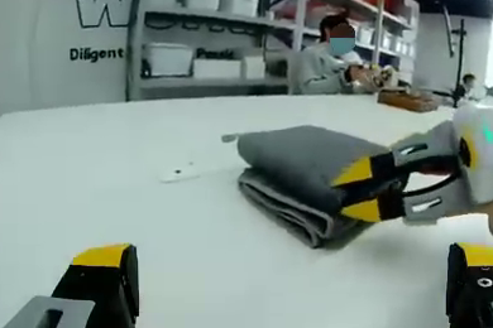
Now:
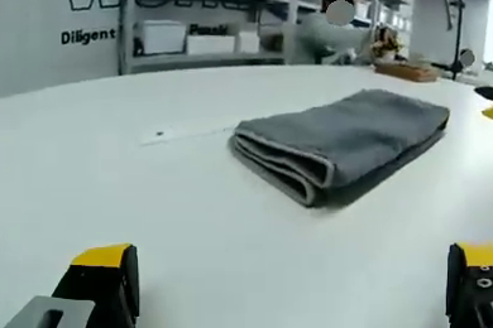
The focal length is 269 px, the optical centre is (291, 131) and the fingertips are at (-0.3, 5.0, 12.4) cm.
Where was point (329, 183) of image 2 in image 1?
[332, 226]
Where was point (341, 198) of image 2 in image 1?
[344, 238]
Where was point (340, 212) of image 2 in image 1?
[343, 249]
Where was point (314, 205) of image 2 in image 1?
[318, 245]
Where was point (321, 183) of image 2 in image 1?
[324, 225]
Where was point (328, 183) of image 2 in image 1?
[331, 226]
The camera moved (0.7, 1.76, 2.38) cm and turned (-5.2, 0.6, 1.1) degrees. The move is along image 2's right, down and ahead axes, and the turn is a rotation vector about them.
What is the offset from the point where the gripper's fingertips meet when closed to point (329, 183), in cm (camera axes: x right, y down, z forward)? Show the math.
In image 1: (332, 226)
Lens distortion: too large to triangulate
Depth by eye ≈ 19.5 cm
Right of the camera = (x - centre x) × depth / focal length = (329 - 291) × 19.5 / 269 = 2.8 cm
Down from the camera = (y - centre y) × depth / focal length = (183 - 131) × 19.5 / 269 = 3.8 cm
From the fingertips = (right, down, depth) - fingertips = (2.8, 3.8, 19.5) - (-0.3, 5.0, 12.4) = (3.1, -1.2, 7.1) cm
If I closed now, would that point be between the fingertips? no
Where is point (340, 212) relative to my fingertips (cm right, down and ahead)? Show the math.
In image 1: (343, 249)
Lens distortion: too large to triangulate
Depth by eye ≈ 19.7 cm
Right of the camera ≈ 3.8 cm
Down from the camera ≈ 6.2 cm
From the fingertips = (right, down, depth) - fingertips = (3.8, 6.2, 19.7) - (-0.3, 5.0, 12.4) = (4.1, 1.2, 7.3) cm
If I closed now, would that point be between the fingertips? no
